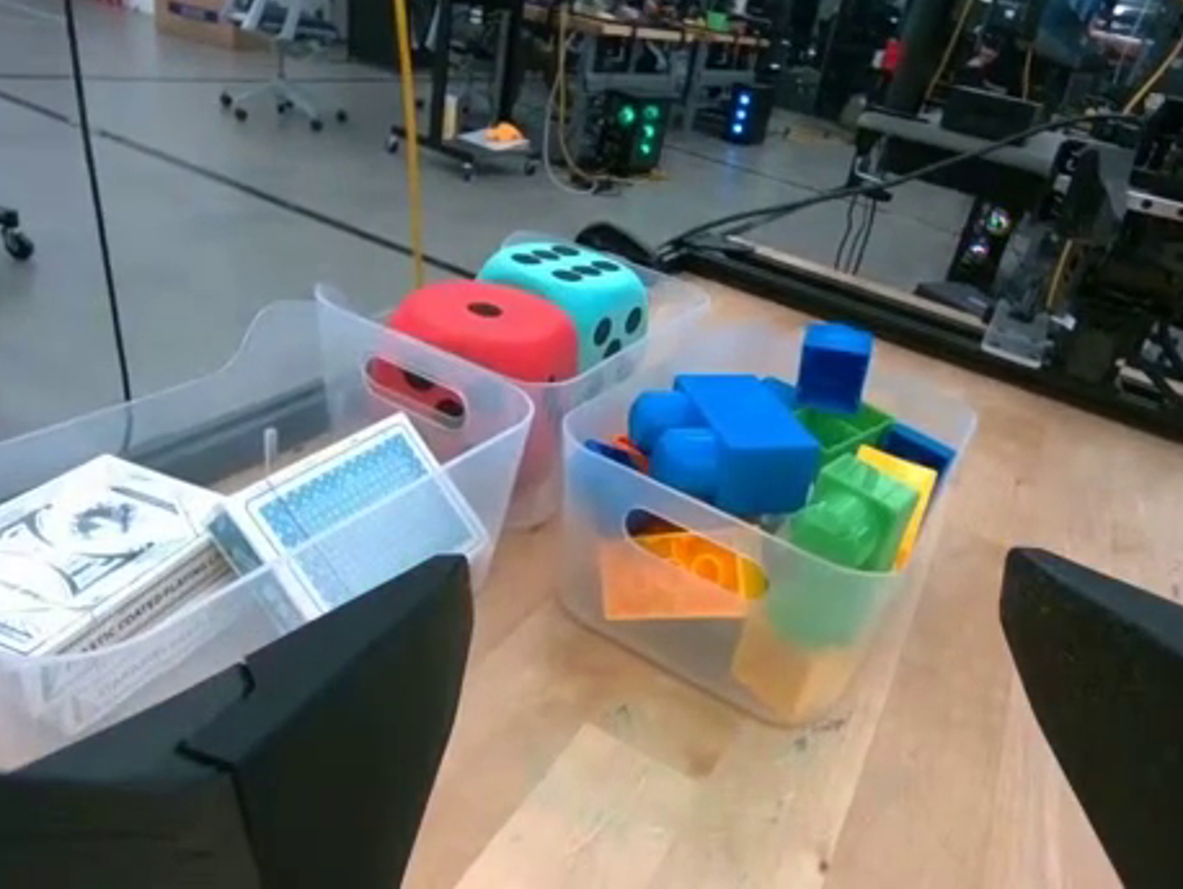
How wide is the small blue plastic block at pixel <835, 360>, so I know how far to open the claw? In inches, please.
1.1 inches
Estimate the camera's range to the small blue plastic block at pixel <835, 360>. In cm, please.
36.9 centimetres
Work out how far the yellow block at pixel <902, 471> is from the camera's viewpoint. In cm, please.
33.8 centimetres
